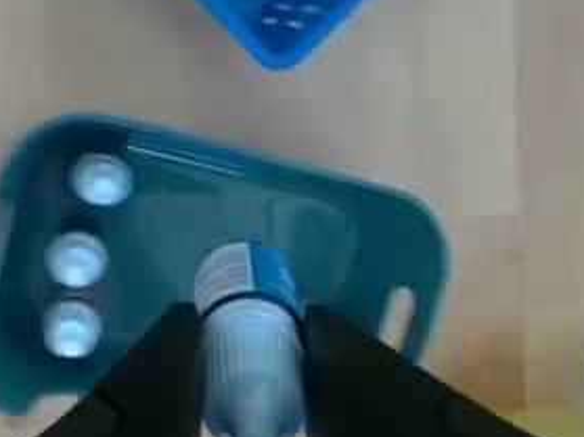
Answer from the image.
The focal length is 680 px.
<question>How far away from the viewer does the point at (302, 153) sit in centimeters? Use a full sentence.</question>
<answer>Along the camera's viewing axis, the point at (302, 153) is 28.4cm out.</answer>
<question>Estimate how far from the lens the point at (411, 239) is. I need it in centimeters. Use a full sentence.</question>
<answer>The z-distance from the camera to the point at (411, 239) is 25.7cm.</answer>
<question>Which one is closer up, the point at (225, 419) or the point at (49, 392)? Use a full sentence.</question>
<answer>Weighing the point at (225, 419) against the point at (49, 392) for camera distance, the nearer is the point at (225, 419).</answer>
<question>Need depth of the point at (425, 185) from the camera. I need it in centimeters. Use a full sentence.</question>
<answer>The depth of the point at (425, 185) is 30.3cm.</answer>
